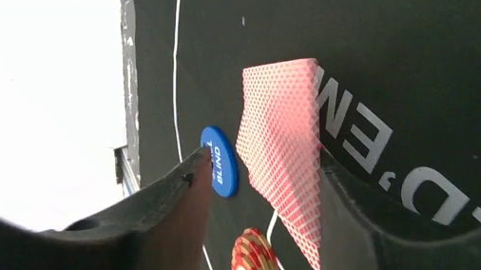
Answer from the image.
For alignment with the blue button, the direction of travel is left.
In the gripper's forward direction, the gap from the tips to the blue button measures 6.3 cm.
